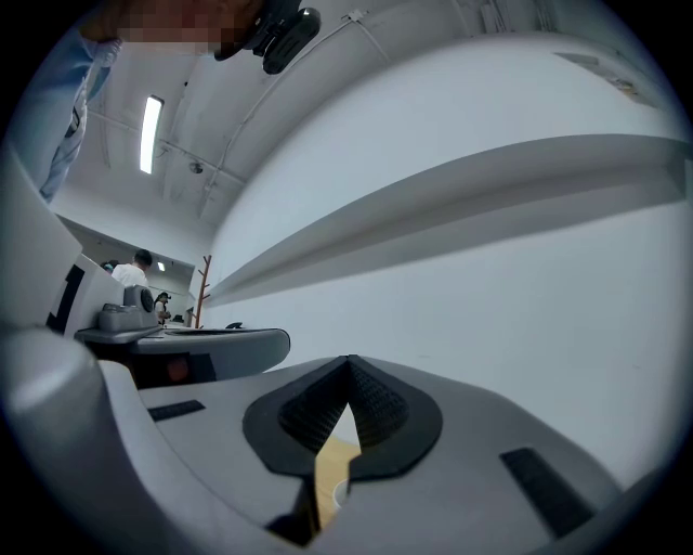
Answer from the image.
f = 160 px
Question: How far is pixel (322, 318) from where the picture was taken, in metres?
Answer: Approximately 0.629 metres.

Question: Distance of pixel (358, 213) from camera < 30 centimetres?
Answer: No.

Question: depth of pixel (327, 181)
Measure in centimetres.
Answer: Approximately 57.3 centimetres.

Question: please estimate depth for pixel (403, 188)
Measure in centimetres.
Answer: Approximately 39.4 centimetres.

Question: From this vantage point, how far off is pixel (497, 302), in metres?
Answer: Approximately 0.310 metres.

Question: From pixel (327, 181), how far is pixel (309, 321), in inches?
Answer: Approximately 22.3 inches.

